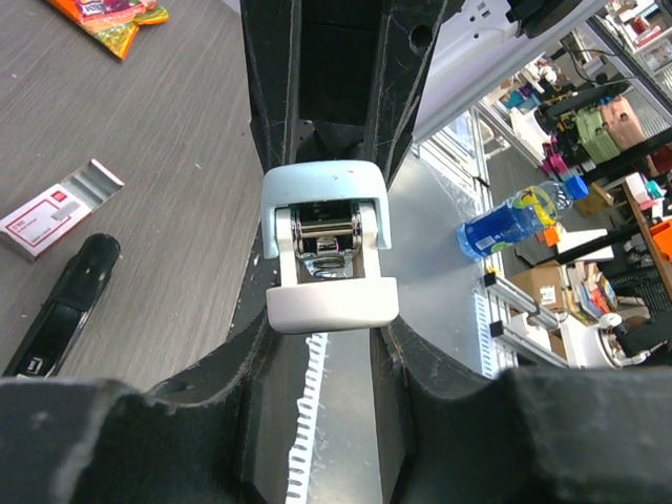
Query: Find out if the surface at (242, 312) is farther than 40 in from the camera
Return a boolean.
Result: False
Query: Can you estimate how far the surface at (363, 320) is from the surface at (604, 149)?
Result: 517.3 cm
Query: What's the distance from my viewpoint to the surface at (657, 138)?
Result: 420.8 cm
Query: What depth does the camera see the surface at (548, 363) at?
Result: 85.5 cm
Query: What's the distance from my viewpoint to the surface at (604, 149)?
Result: 429.3 cm
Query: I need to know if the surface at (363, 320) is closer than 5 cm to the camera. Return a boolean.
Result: False
